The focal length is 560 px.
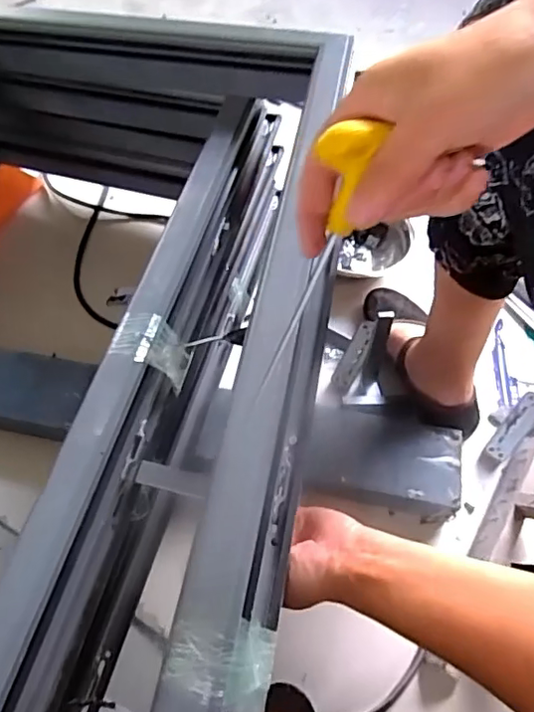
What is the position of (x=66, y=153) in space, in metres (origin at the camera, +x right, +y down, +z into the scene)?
(-0.352, -0.351, 0.929)

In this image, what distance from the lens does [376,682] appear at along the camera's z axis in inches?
24.97

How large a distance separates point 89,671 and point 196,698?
29.9 centimetres

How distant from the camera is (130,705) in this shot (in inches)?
23.41

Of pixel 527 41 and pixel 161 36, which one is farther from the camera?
pixel 161 36

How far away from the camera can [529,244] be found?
0.501m

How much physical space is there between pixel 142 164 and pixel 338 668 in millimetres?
771

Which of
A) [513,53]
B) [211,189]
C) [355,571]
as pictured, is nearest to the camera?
[513,53]

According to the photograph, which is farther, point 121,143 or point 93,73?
point 121,143

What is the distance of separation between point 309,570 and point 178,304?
308 mm

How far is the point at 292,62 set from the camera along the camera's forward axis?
0.682 meters

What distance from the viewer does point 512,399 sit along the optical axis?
0.834 metres

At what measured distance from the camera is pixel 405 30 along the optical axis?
134.6 centimetres

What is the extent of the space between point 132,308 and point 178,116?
0.373 meters

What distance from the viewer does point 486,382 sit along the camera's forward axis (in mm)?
855

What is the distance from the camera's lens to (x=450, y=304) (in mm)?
703

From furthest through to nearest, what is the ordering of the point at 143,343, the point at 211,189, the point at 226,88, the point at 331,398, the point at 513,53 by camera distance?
the point at 331,398 > the point at 226,88 > the point at 211,189 > the point at 143,343 > the point at 513,53

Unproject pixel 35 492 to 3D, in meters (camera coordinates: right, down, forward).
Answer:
(-0.310, 0.181, 0.715)

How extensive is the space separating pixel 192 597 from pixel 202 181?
45.8cm

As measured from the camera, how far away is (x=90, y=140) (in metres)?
0.899

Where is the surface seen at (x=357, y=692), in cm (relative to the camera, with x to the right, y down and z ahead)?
(9.4, 36.7, 62.8)

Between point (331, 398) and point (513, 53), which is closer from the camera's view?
point (513, 53)

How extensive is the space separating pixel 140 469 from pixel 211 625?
19.8cm
